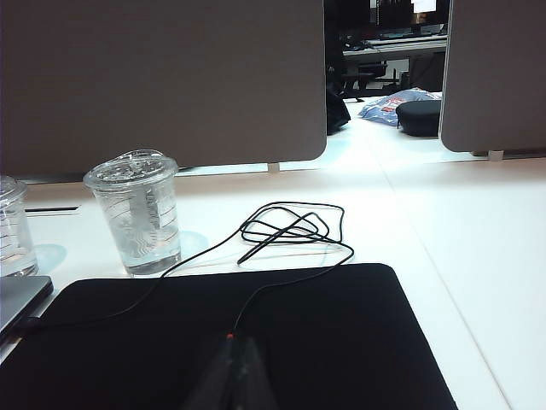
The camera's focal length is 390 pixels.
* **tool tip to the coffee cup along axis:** 27.1 cm
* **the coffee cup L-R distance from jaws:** 14.4 cm to the left
